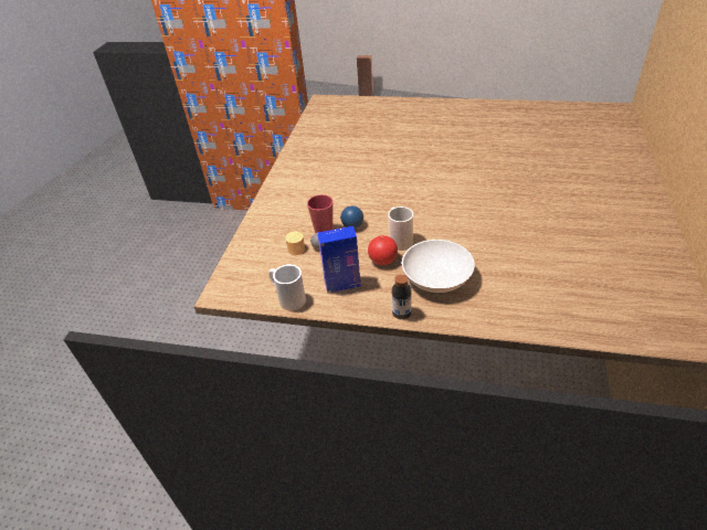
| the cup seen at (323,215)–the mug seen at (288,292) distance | 27 cm |
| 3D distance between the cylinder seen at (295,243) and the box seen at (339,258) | 20 cm |
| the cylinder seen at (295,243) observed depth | 145 cm |
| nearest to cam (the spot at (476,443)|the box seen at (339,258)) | the spot at (476,443) |
